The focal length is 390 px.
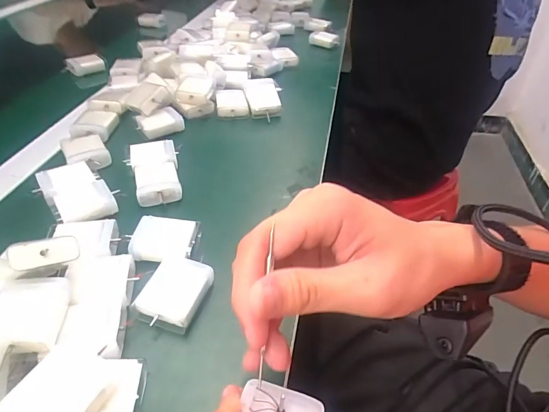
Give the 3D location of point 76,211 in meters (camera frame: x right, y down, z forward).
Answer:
(-0.176, 0.005, 0.344)

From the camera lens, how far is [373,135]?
2.630 ft

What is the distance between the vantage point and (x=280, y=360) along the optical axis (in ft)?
0.620

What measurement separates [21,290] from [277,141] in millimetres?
314

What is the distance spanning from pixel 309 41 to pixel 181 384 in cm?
69.5

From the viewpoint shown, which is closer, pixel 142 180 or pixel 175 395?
pixel 175 395

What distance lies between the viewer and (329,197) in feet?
0.642

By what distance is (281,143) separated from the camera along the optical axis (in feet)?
1.573

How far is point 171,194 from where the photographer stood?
1.238 ft

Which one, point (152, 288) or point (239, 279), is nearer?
point (239, 279)

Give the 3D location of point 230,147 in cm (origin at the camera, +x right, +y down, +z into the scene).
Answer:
(-5.3, -7.1, 46.9)

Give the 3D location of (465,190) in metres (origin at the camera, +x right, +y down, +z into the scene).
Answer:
(0.845, -0.067, 1.709)

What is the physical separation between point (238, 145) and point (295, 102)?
134mm

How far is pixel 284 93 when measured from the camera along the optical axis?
1.876ft

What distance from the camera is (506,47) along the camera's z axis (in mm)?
709

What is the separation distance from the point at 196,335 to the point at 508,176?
1843mm

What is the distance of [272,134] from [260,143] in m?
0.024

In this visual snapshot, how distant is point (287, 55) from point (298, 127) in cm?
22.4

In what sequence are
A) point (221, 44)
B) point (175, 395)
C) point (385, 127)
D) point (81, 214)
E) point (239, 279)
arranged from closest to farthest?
point (239, 279), point (175, 395), point (81, 214), point (221, 44), point (385, 127)

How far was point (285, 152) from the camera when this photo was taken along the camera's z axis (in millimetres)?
461

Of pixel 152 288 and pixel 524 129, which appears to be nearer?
pixel 152 288

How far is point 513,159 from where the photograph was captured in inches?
71.72

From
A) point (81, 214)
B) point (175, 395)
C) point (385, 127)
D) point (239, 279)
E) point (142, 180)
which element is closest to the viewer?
point (239, 279)
